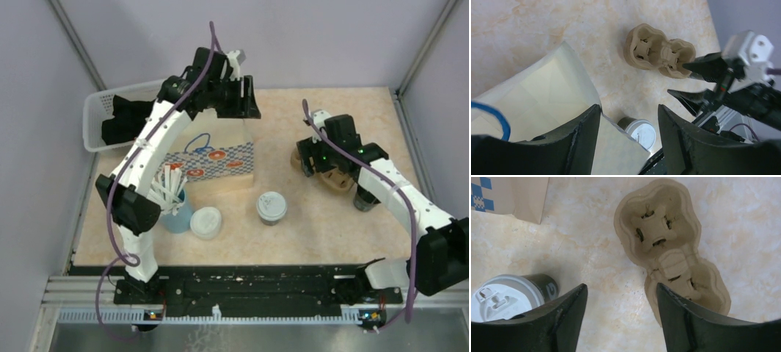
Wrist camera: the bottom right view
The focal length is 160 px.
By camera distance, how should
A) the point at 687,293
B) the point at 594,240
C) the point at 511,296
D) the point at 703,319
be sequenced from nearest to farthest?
the point at 703,319 < the point at 511,296 < the point at 687,293 < the point at 594,240

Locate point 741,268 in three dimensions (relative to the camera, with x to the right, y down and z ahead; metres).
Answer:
(0.218, 0.004, 0.294)

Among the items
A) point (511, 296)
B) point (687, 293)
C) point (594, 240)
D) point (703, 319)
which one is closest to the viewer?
point (703, 319)

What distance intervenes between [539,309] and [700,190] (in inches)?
12.00

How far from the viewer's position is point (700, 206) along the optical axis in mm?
280

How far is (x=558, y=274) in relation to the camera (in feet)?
0.972

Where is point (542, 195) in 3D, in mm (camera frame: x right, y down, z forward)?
(-150, -125, 278)

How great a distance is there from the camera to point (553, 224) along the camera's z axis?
285mm

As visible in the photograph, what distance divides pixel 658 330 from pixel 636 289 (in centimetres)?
9.6

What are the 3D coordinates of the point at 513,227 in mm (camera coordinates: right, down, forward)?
(-205, -70, 286)

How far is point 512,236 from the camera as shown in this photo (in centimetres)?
28.8

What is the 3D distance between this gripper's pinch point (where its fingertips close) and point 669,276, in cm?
9.2

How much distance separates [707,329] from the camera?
5.9 cm

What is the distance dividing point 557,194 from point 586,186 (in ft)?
0.175

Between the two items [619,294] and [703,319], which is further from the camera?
[619,294]

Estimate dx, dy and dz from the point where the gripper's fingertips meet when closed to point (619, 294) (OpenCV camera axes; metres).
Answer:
(-0.008, 0.035, 0.152)

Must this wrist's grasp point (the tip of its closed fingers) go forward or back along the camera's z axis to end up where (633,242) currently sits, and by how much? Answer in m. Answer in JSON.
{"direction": "forward", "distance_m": 0.061}

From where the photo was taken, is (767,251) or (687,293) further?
(767,251)

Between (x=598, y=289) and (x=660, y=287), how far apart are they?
0.603 feet

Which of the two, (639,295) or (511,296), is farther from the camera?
(639,295)

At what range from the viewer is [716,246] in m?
0.289

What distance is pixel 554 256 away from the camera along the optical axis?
11.50 inches

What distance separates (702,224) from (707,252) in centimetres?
5.3

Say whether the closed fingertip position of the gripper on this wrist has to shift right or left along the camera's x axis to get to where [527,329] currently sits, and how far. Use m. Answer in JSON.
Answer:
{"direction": "left", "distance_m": 0.031}

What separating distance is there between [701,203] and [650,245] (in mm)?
127

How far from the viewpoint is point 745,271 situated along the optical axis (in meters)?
0.294

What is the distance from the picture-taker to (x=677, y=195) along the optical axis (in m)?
0.204
